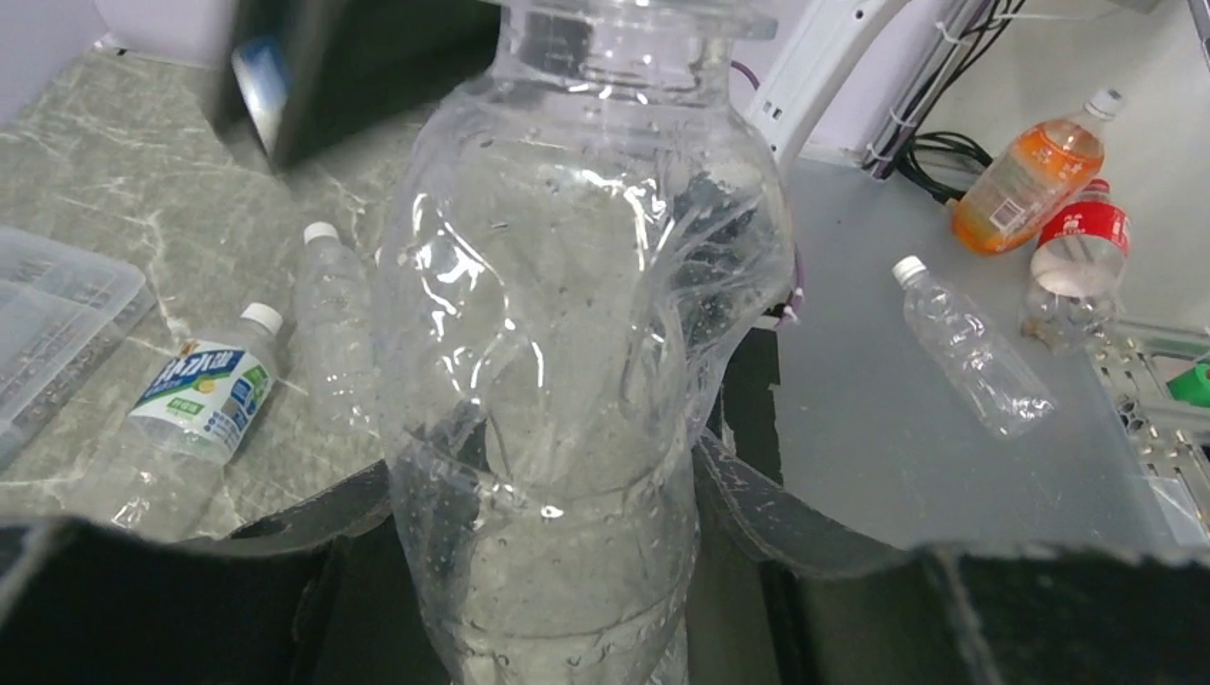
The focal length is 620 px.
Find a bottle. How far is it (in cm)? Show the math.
Location: (1048, 164)
Edge pixels: (1014, 141), (1068, 196)
Apparent size = sqrt((1068 - 1014)^2 + (196 - 141)^2) = 77 px
Actual size: about 8.4 cm
Distance from the camera = focal length * actual size / apparent size = 620 * 8.4 / 77 = 67.6 cm
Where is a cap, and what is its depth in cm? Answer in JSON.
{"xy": [258, 313], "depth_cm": 51.1}
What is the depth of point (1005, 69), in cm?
92.4
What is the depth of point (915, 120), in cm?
76.6
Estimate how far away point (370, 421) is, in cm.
51.6
